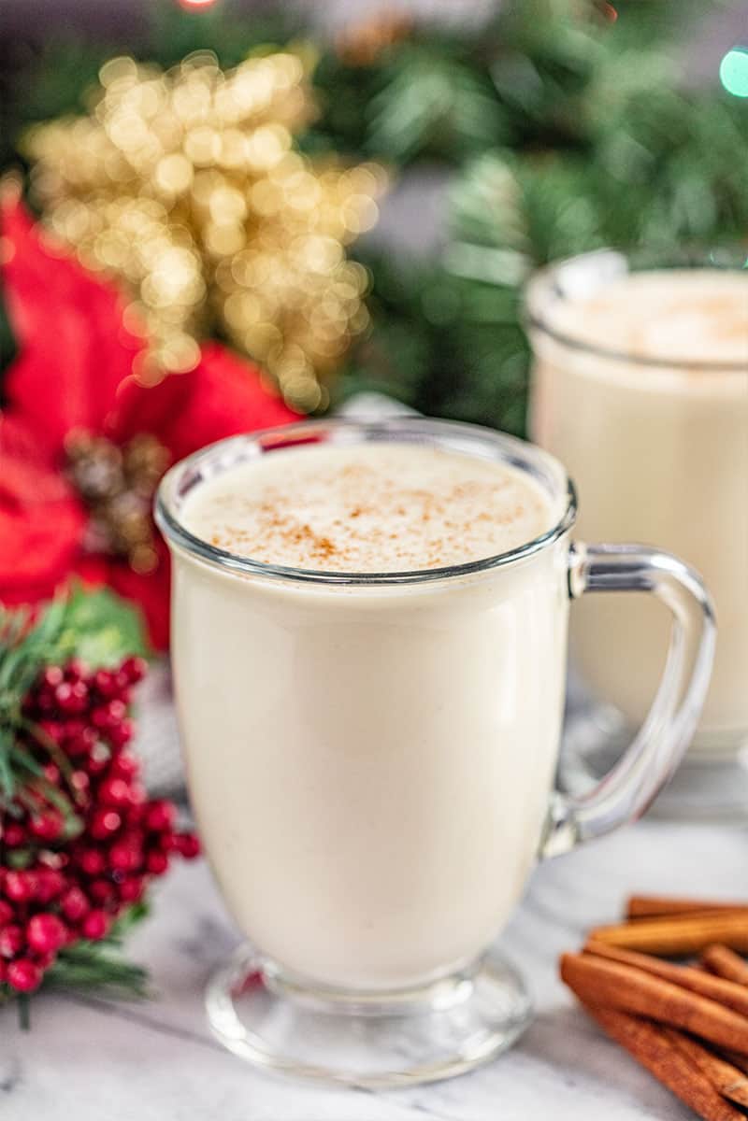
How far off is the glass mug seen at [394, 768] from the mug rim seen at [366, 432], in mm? 93 mm
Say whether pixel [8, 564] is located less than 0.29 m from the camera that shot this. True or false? False
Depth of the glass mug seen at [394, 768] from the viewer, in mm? 485 mm
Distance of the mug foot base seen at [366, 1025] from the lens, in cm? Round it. 52 cm
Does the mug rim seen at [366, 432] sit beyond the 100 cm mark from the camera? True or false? False
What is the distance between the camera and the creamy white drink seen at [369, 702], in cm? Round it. 48 cm
